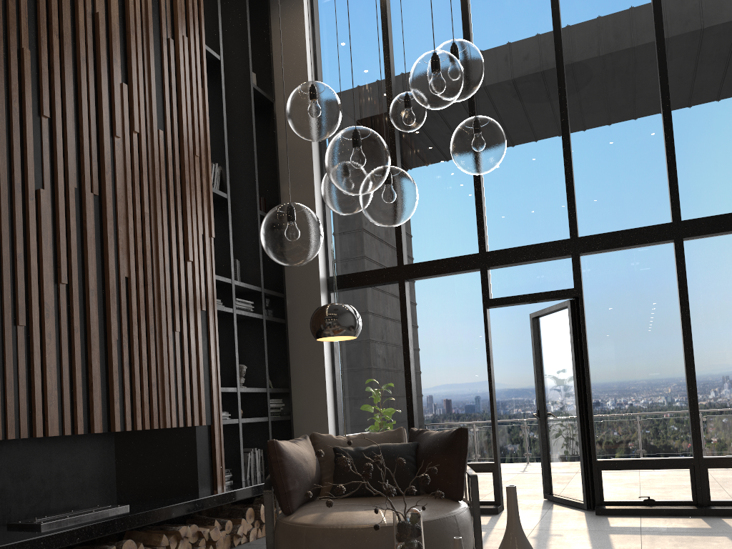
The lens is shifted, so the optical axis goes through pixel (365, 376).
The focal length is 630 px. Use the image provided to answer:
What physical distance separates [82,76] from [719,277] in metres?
5.22

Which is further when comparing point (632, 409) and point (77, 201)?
point (632, 409)

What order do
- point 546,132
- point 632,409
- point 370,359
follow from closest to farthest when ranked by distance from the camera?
point 632,409, point 546,132, point 370,359

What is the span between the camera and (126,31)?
15.3 ft

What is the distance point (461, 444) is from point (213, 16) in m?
4.83

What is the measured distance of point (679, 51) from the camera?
557 cm

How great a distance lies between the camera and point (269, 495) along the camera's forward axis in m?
4.14

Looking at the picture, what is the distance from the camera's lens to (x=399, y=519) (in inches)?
96.9

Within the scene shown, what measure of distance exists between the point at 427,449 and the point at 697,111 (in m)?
3.90

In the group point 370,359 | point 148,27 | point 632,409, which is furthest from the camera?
point 370,359

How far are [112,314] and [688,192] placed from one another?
16.0 ft

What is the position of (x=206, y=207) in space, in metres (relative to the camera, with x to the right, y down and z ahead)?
(-1.37, -1.44, 5.35)

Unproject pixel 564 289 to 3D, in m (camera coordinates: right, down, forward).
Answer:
(1.84, -0.80, 5.81)

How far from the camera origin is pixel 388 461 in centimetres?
457

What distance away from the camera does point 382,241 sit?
6.66m

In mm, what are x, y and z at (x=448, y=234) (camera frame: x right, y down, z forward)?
(841, -1442, 6375)

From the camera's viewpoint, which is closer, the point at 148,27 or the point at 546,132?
the point at 148,27

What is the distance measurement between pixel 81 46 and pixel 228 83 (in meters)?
2.59

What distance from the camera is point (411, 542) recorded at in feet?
8.02

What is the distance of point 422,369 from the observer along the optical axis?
254 inches

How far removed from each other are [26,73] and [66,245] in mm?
1028

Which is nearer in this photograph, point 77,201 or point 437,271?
point 77,201

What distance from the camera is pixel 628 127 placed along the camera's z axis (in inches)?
225
